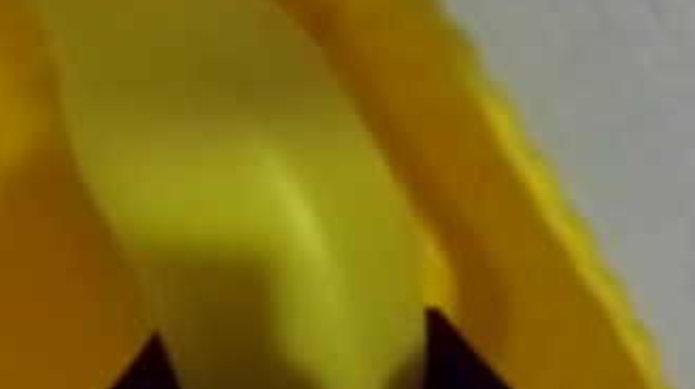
<question>distance from camera to the point at [557, 98]? Give it in inches. Roughly is fine.</question>
<answer>11 in</answer>
<question>What's the z-distance of the point at [664, 251] from the camera? Give it in inches. Roughly is fine.</question>
<answer>11 in</answer>
<question>What distance is the point at [455, 222] from the camera at? Give it in inches. Roughly is fine.</question>
<answer>11 in</answer>
<question>4.1 in — is the point at [570, 251] closer than that to the camera? Return a boolean.</question>
<answer>false</answer>
<question>Along the viewing direction, how far away is the point at [602, 22]? Give it in inches. Roughly is fine.</question>
<answer>10 in</answer>
<question>What depth would a depth sensor at the camera report for the point at [634, 328]? Give it in inches. Roughly is fine.</question>
<answer>6 in</answer>
